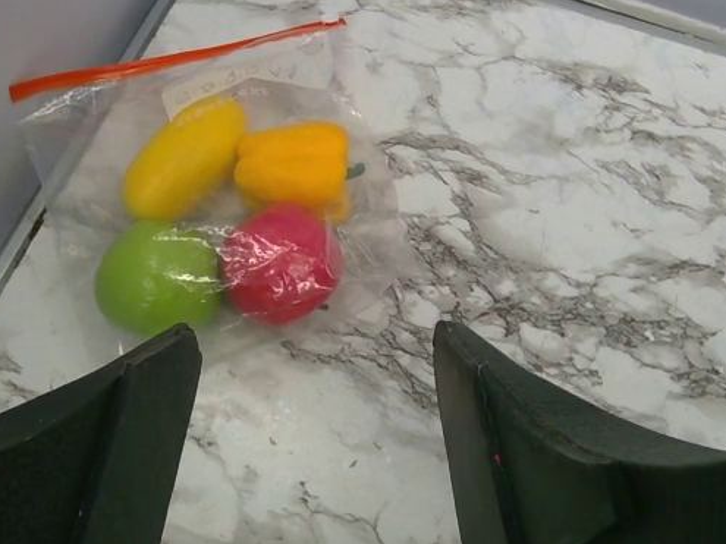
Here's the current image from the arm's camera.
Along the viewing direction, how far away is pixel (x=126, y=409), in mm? 96mm.
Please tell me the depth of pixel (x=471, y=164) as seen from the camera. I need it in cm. 47.8cm.
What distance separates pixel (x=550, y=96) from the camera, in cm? 51.3cm.
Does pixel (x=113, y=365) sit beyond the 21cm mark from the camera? No.
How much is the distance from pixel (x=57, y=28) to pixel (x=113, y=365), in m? 0.414m.
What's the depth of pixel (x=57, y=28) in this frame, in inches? 16.5in.
